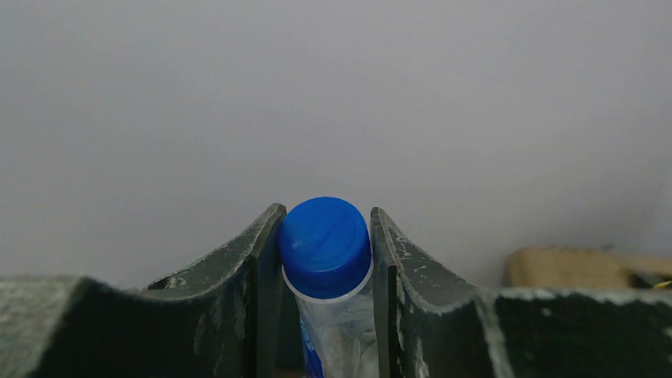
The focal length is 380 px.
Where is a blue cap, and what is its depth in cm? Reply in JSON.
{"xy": [323, 233], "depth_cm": 11.9}
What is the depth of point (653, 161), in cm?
67.0
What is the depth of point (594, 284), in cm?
53.2
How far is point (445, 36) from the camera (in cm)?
43.4
